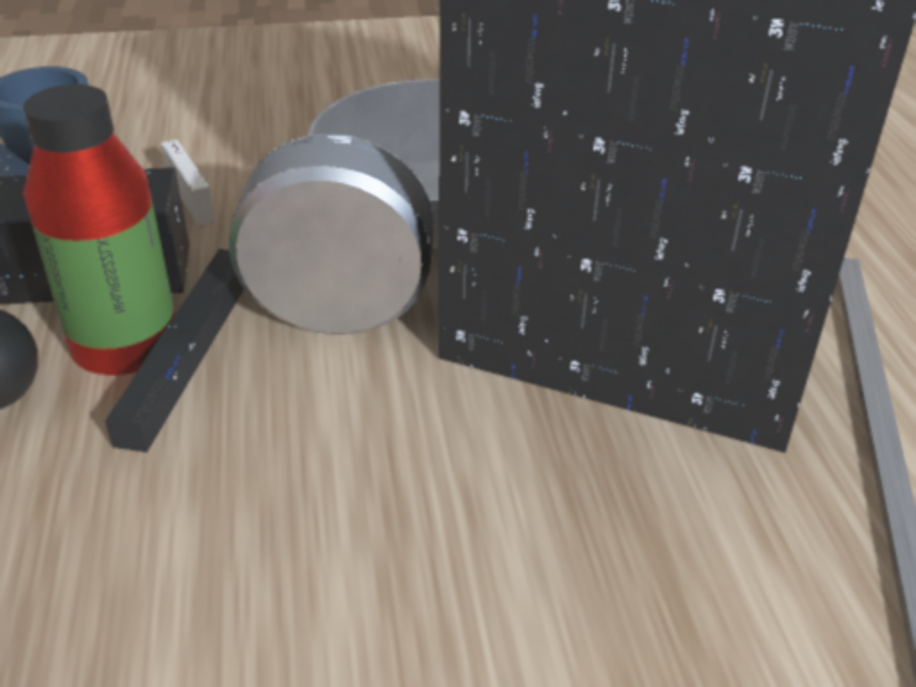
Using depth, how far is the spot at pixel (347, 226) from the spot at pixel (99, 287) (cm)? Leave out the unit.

10.1

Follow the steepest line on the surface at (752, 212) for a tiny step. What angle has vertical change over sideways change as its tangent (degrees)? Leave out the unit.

90

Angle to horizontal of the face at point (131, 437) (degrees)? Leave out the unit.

90

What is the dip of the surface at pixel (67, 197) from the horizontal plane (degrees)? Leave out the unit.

66

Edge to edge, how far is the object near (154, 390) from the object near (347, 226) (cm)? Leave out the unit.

1.3

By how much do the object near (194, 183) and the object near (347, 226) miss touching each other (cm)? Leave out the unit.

6.8

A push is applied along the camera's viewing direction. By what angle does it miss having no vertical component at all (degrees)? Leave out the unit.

39

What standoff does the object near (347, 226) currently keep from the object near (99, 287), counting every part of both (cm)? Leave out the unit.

2.8

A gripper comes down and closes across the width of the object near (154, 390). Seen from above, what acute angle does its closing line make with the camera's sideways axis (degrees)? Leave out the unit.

10

